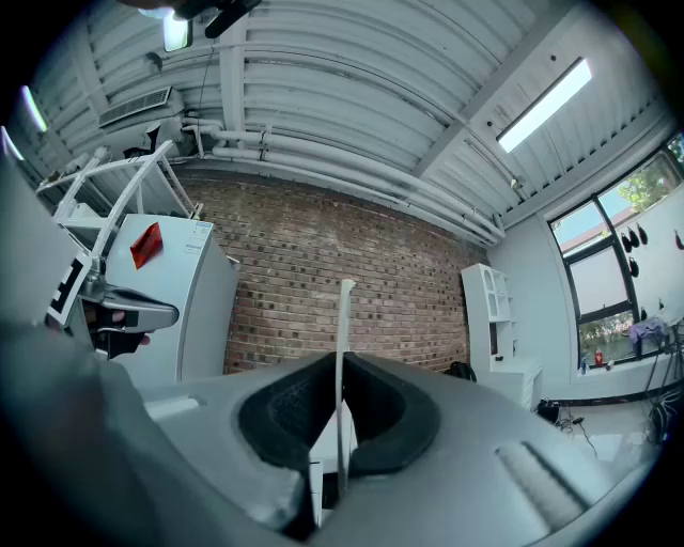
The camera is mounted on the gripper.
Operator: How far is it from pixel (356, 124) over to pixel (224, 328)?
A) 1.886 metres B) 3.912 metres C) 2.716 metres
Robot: A
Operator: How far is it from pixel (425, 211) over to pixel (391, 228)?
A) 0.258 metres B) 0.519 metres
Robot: B
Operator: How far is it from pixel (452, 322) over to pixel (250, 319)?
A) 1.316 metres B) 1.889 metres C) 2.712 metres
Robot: B
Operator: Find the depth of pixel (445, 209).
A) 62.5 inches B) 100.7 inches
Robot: A
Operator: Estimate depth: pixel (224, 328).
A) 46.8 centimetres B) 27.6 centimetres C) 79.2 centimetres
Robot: C
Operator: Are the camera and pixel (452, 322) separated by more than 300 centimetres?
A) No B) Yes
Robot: A
